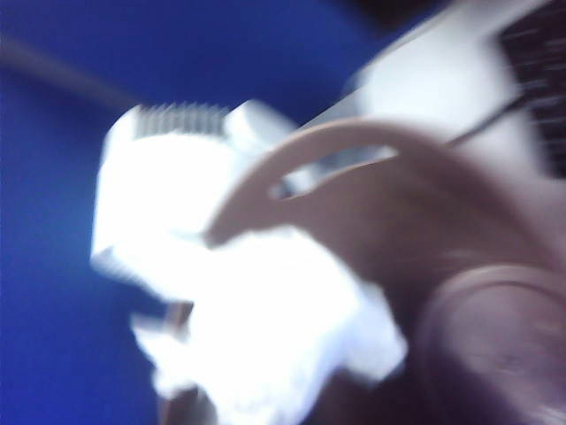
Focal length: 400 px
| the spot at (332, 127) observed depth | 0.18 metres |
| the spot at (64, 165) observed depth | 0.48 metres |
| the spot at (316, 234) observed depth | 0.27 metres |
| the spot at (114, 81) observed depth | 0.54 metres |
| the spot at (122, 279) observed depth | 0.48 metres |
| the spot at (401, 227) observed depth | 0.28 metres |
